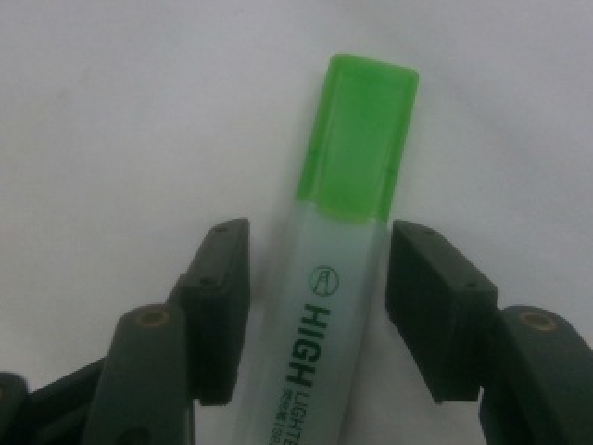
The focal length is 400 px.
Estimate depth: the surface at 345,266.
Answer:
About 99 millimeters from the camera.
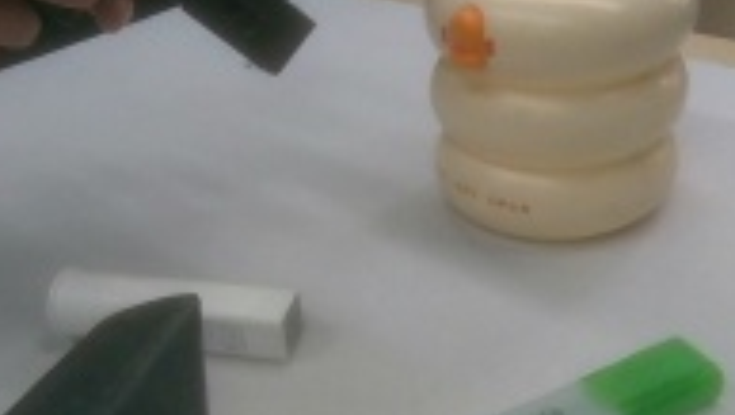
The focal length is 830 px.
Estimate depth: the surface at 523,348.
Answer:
About 281 millimeters from the camera.
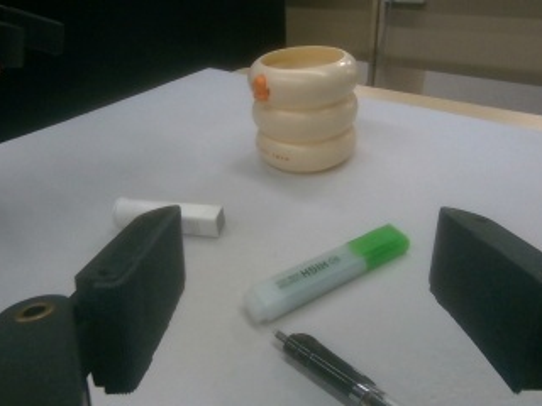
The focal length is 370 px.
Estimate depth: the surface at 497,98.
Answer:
About 1560 millimeters from the camera.
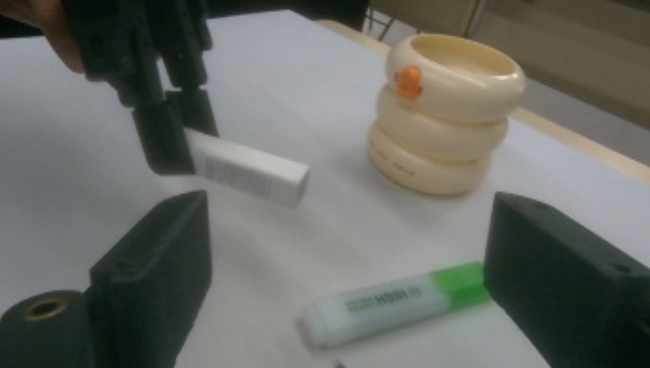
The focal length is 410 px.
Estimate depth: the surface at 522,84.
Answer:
About 291 millimeters from the camera.
